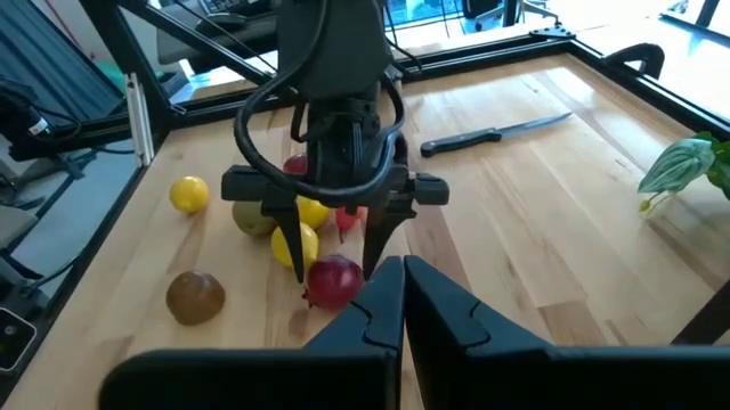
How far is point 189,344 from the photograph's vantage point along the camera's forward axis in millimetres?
317

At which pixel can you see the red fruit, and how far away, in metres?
(333,279), 0.306 metres

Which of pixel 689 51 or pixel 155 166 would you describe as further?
pixel 689 51

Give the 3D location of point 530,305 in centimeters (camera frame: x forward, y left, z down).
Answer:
(29.8, -12.9, 8.2)

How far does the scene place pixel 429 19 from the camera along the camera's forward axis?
3313 mm

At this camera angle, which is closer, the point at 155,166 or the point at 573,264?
the point at 573,264

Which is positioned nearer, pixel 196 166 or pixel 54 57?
pixel 196 166

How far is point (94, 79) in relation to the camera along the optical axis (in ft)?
8.934

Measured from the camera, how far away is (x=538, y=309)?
0.965 ft

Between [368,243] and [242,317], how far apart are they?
132mm

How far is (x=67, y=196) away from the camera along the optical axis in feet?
7.041

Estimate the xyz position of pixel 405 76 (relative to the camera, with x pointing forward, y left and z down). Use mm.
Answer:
(644, -59, -223)

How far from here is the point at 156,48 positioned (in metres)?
0.763

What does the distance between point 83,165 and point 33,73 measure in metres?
0.597

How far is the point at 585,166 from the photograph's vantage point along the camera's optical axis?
1.359 ft

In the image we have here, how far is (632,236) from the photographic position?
1.096 ft

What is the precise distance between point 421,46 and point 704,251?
1.965 feet

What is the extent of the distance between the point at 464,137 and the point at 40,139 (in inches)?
28.54
